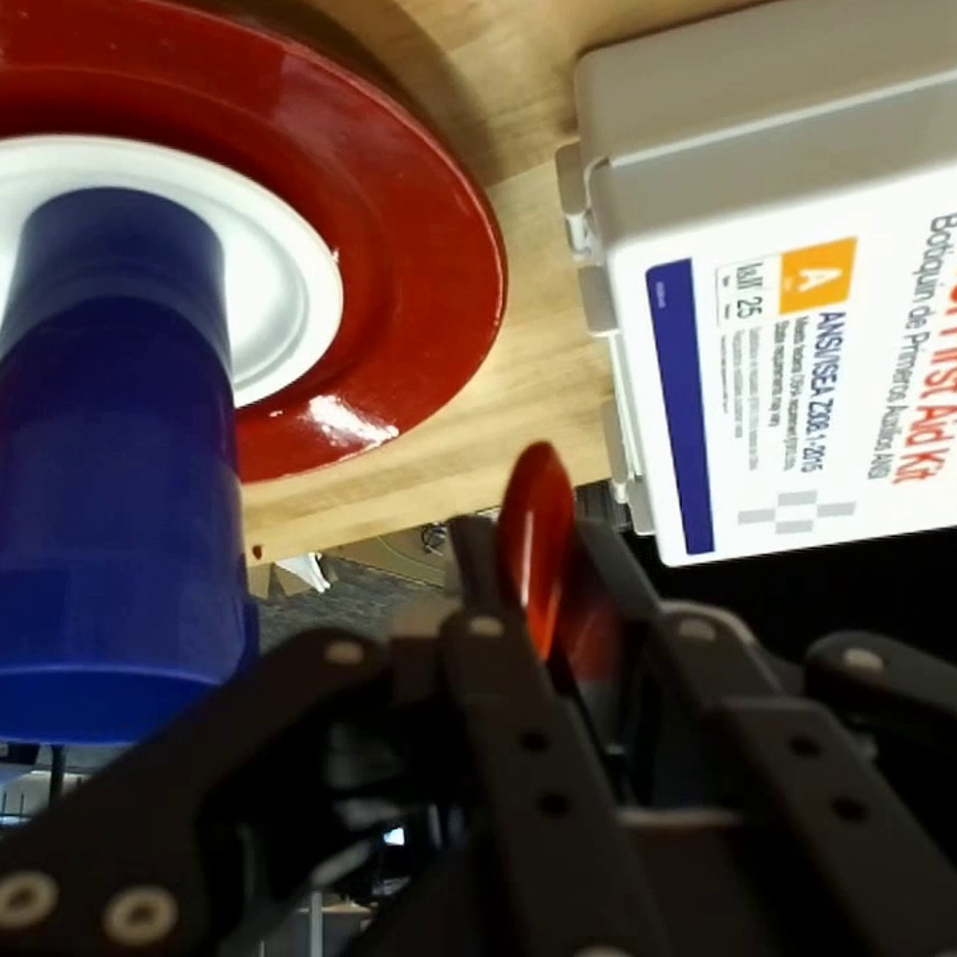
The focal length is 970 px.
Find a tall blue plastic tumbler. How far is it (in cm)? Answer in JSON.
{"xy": [85, 616], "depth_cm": 21.8}
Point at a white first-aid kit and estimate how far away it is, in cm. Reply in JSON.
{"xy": [888, 181], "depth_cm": 20.8}
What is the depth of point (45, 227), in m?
0.284
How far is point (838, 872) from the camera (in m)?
0.078
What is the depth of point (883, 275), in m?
0.232
